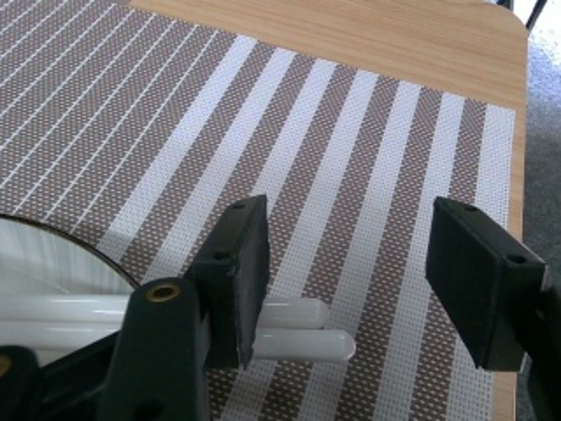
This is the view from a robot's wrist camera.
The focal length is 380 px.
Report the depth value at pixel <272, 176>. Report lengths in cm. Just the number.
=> 16.3
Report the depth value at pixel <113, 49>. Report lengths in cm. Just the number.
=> 20.2
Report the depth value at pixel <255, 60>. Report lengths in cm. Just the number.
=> 19.8
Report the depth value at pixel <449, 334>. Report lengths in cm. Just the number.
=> 13.0
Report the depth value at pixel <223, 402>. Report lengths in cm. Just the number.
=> 12.1
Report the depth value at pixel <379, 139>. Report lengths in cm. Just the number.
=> 17.2
